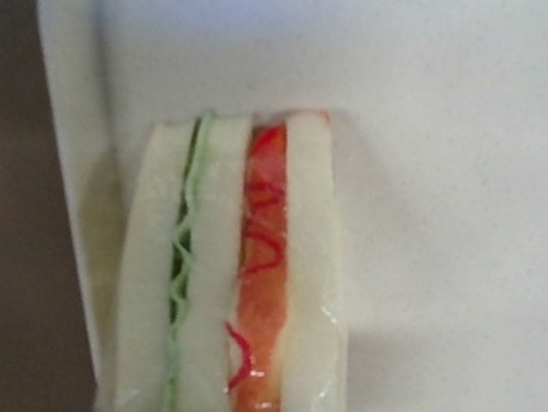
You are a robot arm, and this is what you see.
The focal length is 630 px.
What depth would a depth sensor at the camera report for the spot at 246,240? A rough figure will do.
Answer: approximately 0.15 m
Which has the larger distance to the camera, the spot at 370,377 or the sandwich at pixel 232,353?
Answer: the spot at 370,377
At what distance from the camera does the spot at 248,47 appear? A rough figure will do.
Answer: approximately 0.16 m
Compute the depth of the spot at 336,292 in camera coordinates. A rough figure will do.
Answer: approximately 0.14 m
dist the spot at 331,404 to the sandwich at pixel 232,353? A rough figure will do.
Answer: approximately 0.02 m
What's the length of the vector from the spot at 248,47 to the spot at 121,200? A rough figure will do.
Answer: approximately 0.05 m
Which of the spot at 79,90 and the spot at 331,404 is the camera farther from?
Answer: the spot at 79,90
